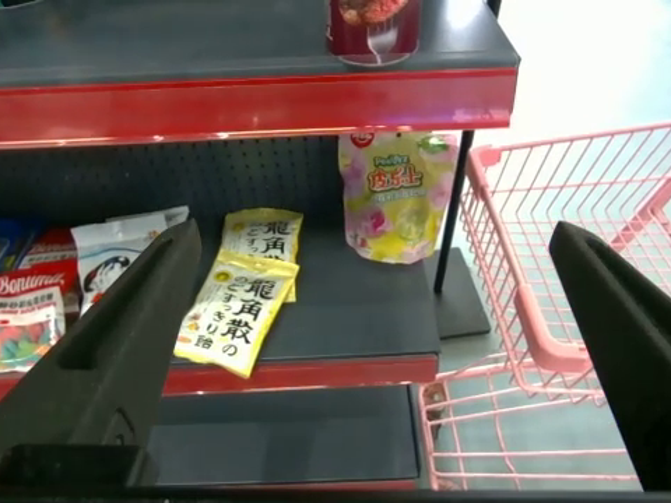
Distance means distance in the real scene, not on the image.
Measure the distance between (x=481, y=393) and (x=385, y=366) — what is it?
0.52 metres

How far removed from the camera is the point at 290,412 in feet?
3.19

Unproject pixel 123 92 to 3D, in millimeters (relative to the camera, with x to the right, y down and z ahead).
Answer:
(-141, -106, 308)

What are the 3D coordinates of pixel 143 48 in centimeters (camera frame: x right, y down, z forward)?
(-14.0, -14.8, 33.7)

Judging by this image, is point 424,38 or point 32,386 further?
point 424,38

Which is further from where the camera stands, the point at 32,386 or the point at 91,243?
the point at 91,243

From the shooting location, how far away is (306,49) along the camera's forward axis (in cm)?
32.3

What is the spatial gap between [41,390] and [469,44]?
1.065ft

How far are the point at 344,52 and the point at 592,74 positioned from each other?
2.11m

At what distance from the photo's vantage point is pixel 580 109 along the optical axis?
1845 mm

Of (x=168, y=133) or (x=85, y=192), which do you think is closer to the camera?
(x=168, y=133)

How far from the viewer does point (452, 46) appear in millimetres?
314

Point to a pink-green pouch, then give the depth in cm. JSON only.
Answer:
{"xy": [399, 196], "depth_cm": 67.3}

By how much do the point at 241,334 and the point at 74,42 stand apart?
15.44 inches

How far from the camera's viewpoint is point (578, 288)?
0.11 meters

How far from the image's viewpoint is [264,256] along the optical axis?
71.5cm

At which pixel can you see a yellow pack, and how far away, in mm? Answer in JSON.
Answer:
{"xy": [242, 292], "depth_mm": 670}

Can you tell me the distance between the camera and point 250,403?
38.79 inches

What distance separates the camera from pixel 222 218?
2.628 feet

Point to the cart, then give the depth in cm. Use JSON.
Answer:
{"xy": [533, 327], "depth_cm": 40.5}
